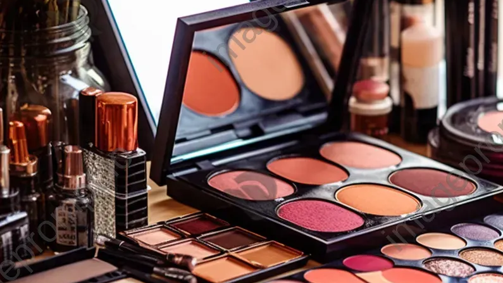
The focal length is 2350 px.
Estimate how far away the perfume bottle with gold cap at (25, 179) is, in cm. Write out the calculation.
Edges: (16, 120), (34, 239)
Actual span ~ 6.9 cm
Span in the image = sqrt((34 - 16)**2 + (239 - 120)**2) = 120 px
Distance from the camera = focal length * actual span / span in the image = 2350 * 6.9 / 120 = 135.1 cm
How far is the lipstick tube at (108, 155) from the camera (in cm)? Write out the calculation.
Edges: (99, 93), (114, 238)
Actual span ~ 8.7 cm
Span in the image = sqrt((114 - 99)**2 + (238 - 93)**2) = 146 px
Distance from the camera = focal length * actual span / span in the image = 2350 * 8.7 / 146 = 140.0 cm
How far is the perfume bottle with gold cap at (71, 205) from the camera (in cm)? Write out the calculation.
Edges: (71, 145), (71, 249)
Actual span ~ 6.1 cm
Span in the image = 249 - 145 = 104 px
Distance from the camera = focal length * actual span / span in the image = 2350 * 6.1 / 104 = 137.8 cm
